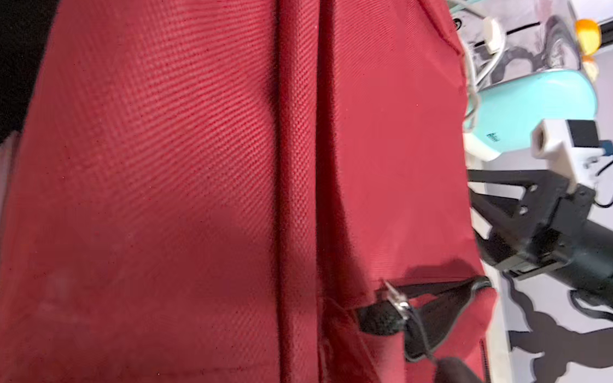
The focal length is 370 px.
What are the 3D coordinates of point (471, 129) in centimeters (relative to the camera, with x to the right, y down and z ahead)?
(23.5, -8.4, 53.8)

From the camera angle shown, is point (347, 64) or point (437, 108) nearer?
point (347, 64)

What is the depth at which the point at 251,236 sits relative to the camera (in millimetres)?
93

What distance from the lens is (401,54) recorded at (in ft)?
0.650

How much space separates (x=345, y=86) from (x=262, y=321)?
0.085m

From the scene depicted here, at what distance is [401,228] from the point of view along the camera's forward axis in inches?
7.45

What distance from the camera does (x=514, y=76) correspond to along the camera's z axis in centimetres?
49.6

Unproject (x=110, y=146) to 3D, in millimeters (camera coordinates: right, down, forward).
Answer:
(-37, -8, 67)

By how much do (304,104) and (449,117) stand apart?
0.614 feet

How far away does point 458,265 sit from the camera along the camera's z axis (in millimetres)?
247

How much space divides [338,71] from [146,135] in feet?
0.263

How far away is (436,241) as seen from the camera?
22.7 centimetres

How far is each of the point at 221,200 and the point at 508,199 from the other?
33.0 centimetres

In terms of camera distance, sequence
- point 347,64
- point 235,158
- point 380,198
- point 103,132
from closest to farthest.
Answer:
point 103,132
point 235,158
point 347,64
point 380,198

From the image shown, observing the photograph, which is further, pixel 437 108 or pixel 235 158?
pixel 437 108

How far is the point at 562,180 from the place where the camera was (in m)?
0.314

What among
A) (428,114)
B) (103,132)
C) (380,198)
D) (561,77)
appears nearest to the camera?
(103,132)

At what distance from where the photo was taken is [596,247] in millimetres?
298

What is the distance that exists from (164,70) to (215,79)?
0.014 metres

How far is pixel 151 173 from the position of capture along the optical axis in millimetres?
72

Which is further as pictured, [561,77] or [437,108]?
[561,77]

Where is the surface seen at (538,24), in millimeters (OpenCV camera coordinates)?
(304, -206, 493)

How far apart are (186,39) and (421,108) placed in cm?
17.2
